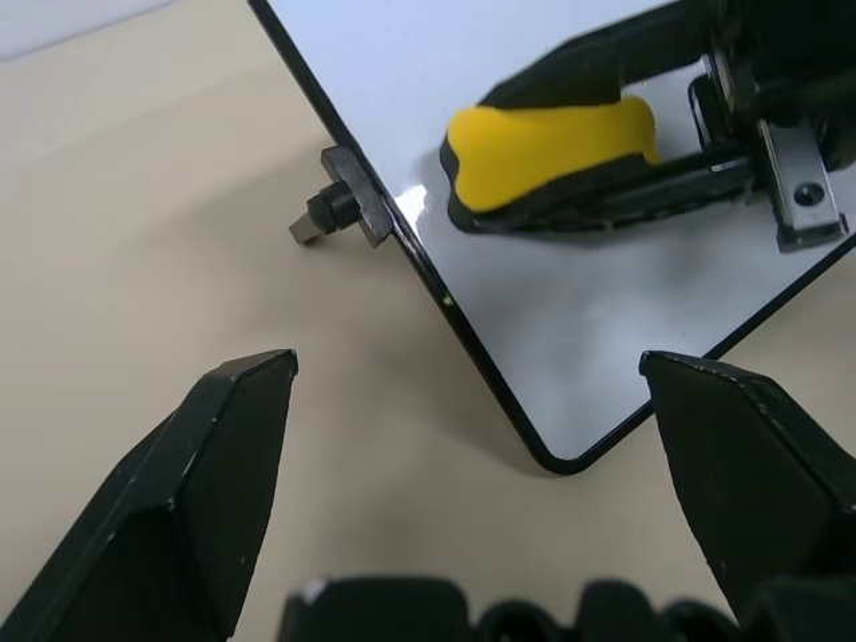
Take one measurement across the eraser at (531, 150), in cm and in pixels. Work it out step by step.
Physical size ≈ 6.1 cm
Edges: (457, 163), (655, 129)
Apparent size = √((655 − 457)² + (163 − 129)²) = 201 px
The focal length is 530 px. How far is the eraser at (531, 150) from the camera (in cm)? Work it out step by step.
Depth = focal length × physical size / apparent size = 530 × 6.1 / 201 = 16.1 cm
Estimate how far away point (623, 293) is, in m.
0.163
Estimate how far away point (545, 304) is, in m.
0.157
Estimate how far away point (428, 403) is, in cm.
17.9
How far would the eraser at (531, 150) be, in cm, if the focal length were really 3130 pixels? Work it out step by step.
Depth = focal length × physical size / apparent size = 3130 × 6.1 / 201 = 95.0 cm
